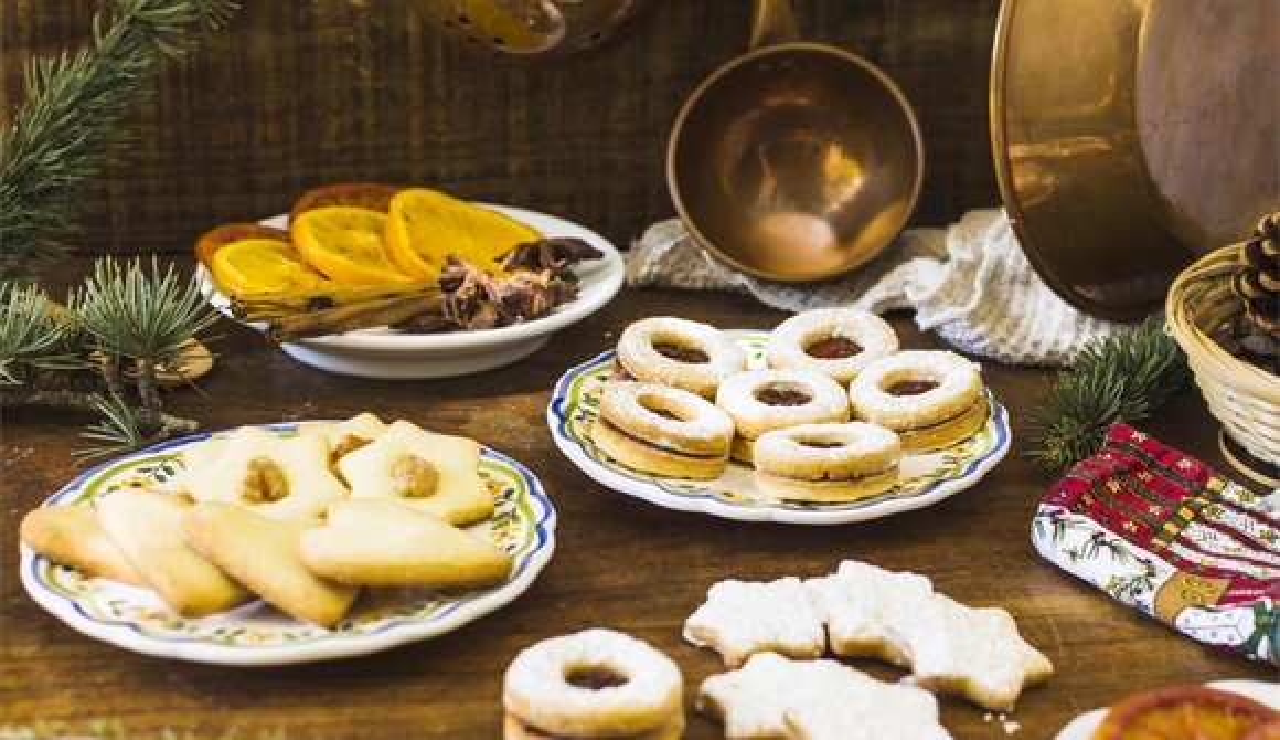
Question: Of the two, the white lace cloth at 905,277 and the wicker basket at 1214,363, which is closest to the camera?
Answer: wicker basket

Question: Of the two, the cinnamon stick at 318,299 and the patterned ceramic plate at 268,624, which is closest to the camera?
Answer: patterned ceramic plate

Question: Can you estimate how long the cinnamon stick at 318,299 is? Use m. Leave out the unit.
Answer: 0.086

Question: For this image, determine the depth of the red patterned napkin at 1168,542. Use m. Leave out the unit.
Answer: 0.930

